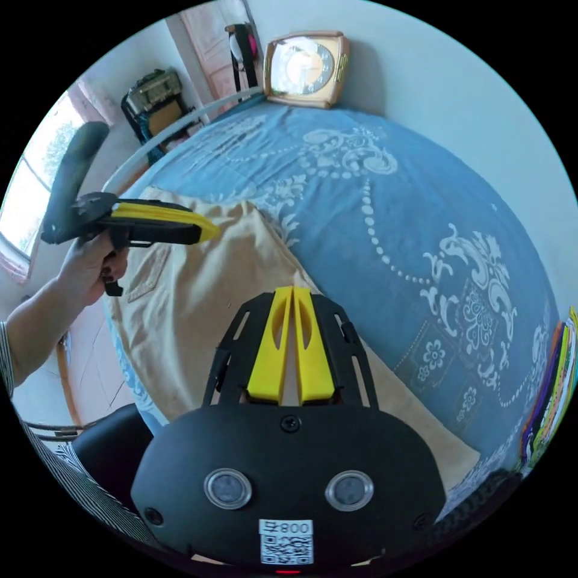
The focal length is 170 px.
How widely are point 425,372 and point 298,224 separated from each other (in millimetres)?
358

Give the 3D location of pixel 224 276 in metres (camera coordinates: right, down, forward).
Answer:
(-0.117, -0.028, 0.283)

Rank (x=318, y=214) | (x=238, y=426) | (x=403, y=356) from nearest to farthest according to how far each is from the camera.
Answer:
(x=238, y=426) < (x=403, y=356) < (x=318, y=214)

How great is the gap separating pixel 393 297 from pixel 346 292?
0.084 m

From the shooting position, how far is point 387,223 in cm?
29.7

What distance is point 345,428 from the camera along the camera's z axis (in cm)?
4.3

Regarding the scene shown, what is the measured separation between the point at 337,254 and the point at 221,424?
0.290 meters

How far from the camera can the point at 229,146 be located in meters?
0.467

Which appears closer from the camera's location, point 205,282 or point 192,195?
point 205,282

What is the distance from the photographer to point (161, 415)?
223 mm

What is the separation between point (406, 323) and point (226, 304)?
0.304m

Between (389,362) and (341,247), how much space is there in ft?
0.695

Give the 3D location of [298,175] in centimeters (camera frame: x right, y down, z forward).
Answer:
(1.7, -29.1, 36.3)

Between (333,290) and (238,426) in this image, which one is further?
(333,290)

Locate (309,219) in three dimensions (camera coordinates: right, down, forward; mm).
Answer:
(35, -146, 319)

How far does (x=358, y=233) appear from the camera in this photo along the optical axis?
0.977ft

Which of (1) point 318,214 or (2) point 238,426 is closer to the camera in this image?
(2) point 238,426

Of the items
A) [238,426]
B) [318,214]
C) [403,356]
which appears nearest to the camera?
[238,426]

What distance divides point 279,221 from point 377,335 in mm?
280

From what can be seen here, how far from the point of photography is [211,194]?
388 millimetres

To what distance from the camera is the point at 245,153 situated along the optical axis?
433mm

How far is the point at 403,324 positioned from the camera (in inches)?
9.54

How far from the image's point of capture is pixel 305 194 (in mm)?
341
